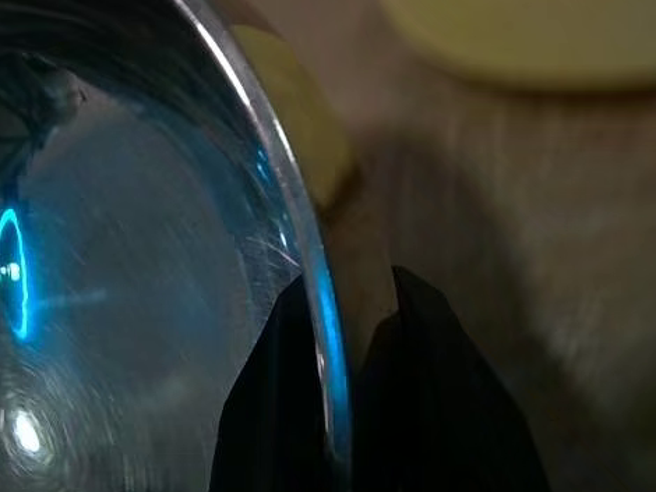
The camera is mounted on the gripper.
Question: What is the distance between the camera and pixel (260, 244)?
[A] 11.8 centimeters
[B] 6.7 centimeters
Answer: A

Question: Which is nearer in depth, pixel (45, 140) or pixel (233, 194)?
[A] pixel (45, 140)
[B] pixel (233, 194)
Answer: B

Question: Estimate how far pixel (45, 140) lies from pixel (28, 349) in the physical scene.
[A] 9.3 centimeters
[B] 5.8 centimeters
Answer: B

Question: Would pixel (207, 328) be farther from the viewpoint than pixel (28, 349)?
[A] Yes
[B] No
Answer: B

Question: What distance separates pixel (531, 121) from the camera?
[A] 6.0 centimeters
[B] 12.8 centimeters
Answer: B

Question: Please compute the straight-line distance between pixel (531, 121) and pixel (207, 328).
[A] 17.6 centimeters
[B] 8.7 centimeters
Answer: B

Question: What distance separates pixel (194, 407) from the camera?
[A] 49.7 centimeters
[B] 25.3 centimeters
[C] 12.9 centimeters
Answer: C

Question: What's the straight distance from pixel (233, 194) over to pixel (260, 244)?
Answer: 1.2 centimeters

